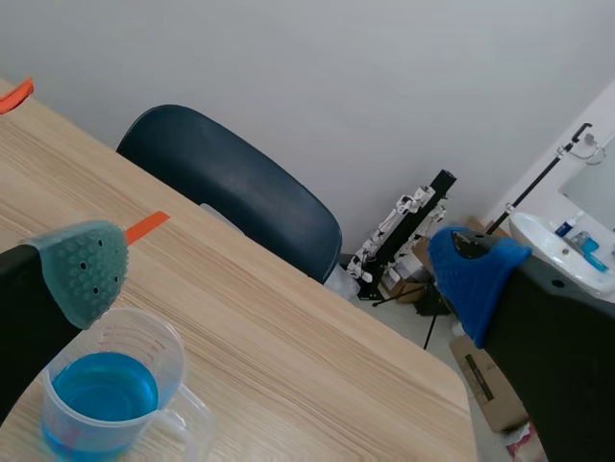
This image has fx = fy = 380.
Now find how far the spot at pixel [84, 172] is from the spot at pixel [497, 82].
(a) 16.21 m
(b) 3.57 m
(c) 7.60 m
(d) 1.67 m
(d) 1.67 m
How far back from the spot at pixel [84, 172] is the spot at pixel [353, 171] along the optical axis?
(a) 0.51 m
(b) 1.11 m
(b) 1.11 m
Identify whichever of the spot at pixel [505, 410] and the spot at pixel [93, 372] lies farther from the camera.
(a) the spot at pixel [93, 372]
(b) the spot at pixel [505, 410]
(b) the spot at pixel [505, 410]
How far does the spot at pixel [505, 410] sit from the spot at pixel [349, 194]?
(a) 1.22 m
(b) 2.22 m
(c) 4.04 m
(a) 1.22 m
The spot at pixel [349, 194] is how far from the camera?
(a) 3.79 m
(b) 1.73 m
(b) 1.73 m
